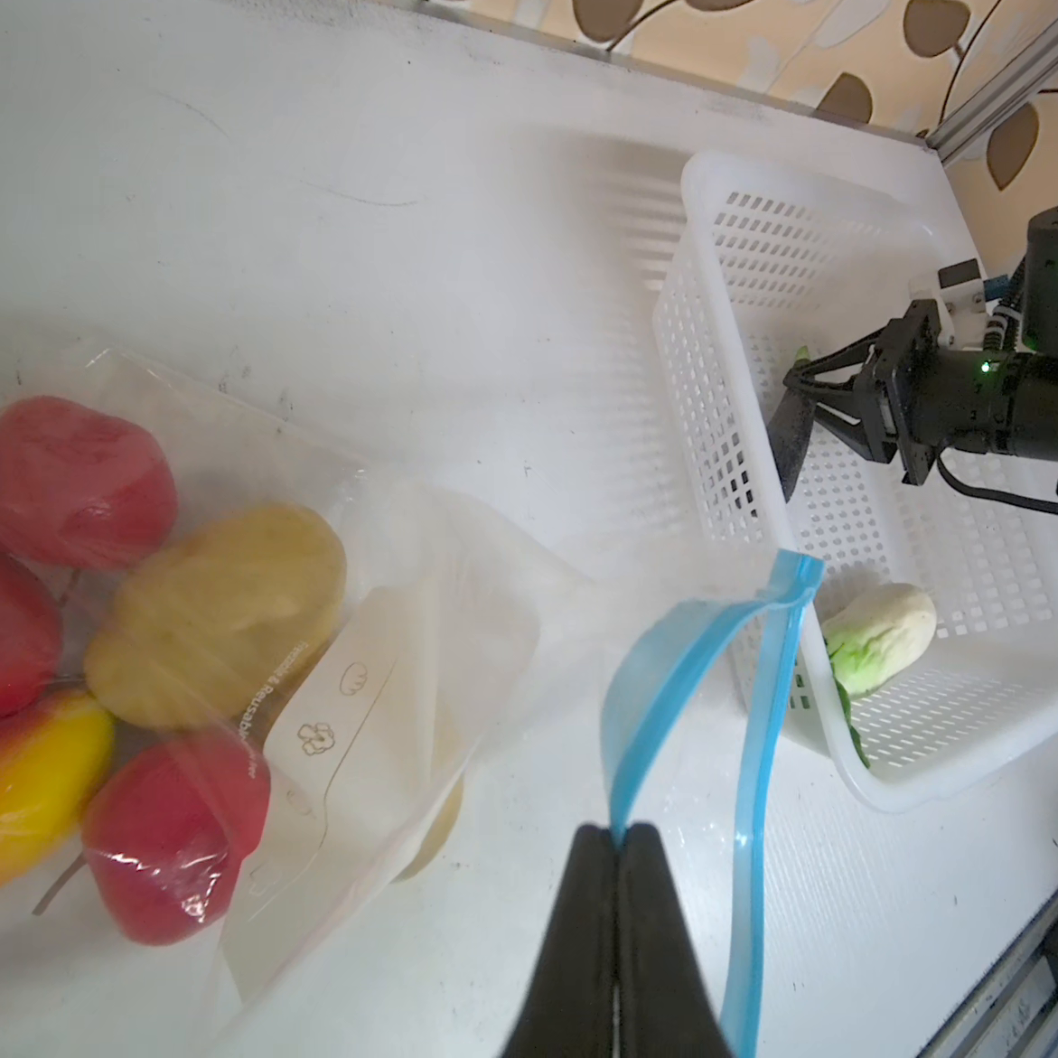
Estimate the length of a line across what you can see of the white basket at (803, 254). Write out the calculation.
True size ≈ 34.9 cm
Edges: (756, 163), (970, 784)
Size in pixels = √((970 − 756)² + (784 − 163)²) = 657 px
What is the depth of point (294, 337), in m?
0.31
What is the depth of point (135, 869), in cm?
18.9
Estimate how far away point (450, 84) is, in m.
0.41
